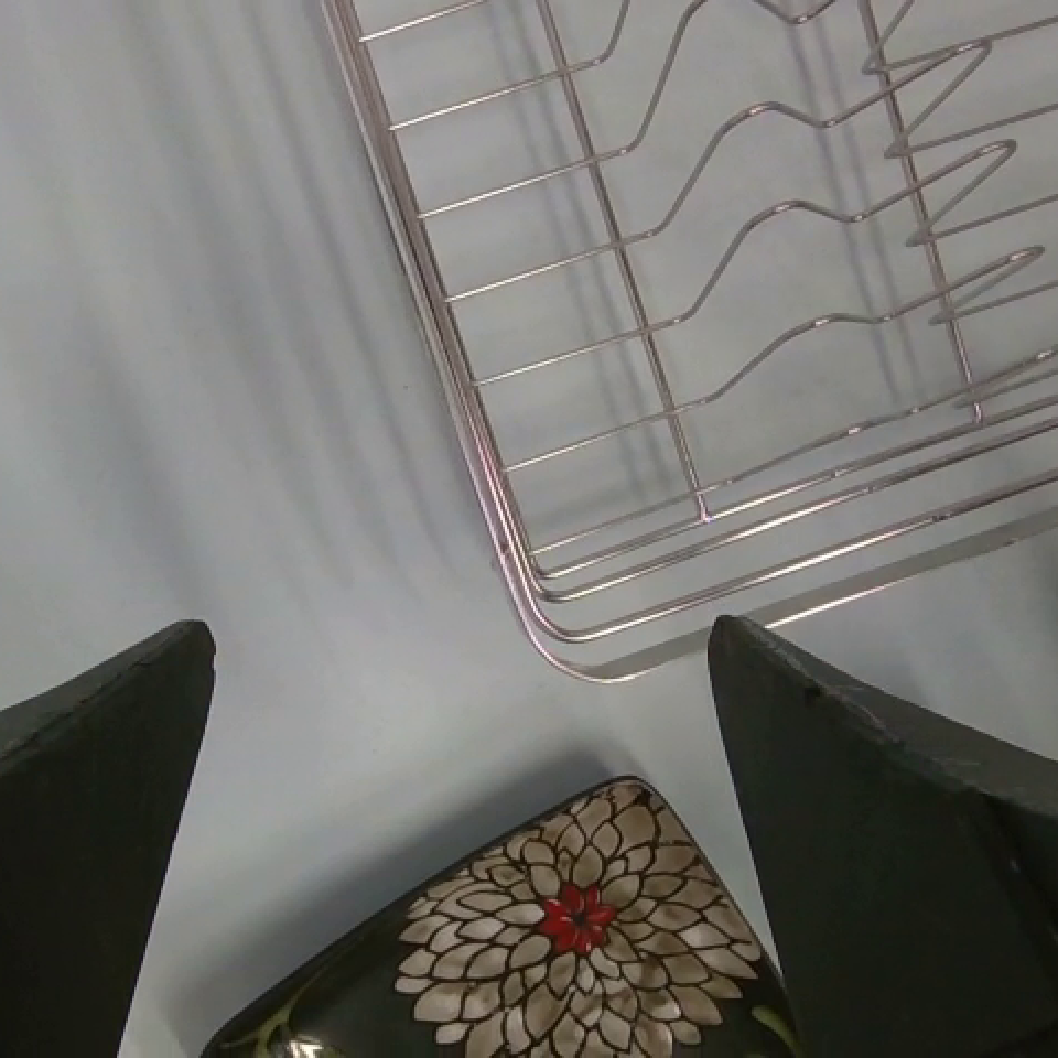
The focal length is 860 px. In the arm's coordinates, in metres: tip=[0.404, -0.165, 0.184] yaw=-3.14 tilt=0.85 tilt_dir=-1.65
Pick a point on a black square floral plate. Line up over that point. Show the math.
Black square floral plate: at (571, 937)
Where the gripper would land: (422, 569)
Gap right in the image ≈ 0.055 m
Gap up in the image ≈ -0.141 m
Image right, in the arm's axes = (cos(yaw), sin(yaw)) = (cos(-3.14), sin(-3.14)) = (-1.000, -0.002)
Image up, in the arm's axes = (-sin(yaw), cos(yaw)) = (0.002, -1.000)
Move = gap right * image right + gap up * image up = 0.055 * (-1.000, -0.002) + (-0.141) * (0.002, -1.000) = (-0.055, 0.141) m
Goal = tip + move = (0.404, -0.165) + (-0.055, 0.141) = (0.349, -0.024) m
Distance to move = sqrt((-0.055)^2 + 0.141^2) = 0.151 m
Lined up before the move (within 0.02 m)? 0.151 >= 0.02, so no
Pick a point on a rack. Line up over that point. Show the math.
Rack: at (792, 331)
Where the gripper would land: (422, 569)
Gap right in the image ≈ 0.139 m
Gap up in the image ≈ 0.089 m
Image right, in the arm's axes = (cos(yaw), sin(yaw)) = (cos(-3.14), sin(-3.14)) = (-1.000, -0.002)
Image up, in the arm's axes = (-sin(yaw), cos(yaw)) = (0.002, -1.000)
Move = gap right * image right + gap up * image up = 0.139 * (-1.000, -0.002) + 0.089 * (0.002, -1.000) = (-0.139, -0.089) m
Goal = tip + move = (0.404, -0.165) + (-0.139, -0.089) = (0.265, -0.254) m
Distance to move = sqrt((-0.139)^2 + (-0.089)^2) = 0.165 m
Lined up before the move (within 0.02 m)? 0.165 >= 0.02, so no
